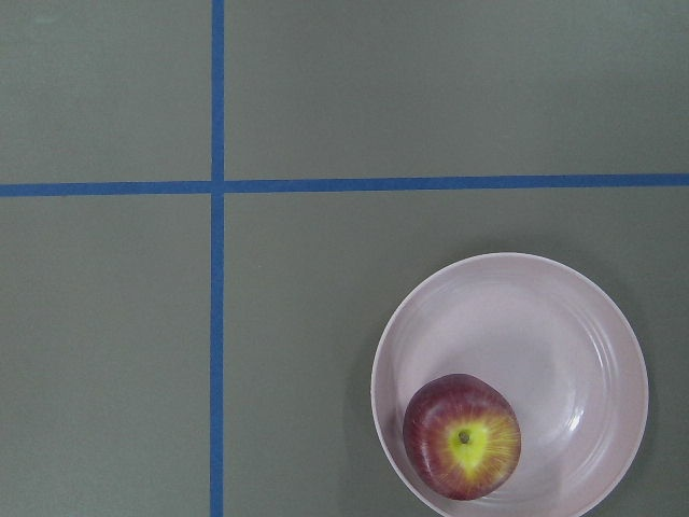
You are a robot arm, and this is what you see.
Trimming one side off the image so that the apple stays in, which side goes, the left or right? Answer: left
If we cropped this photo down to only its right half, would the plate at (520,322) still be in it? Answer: yes
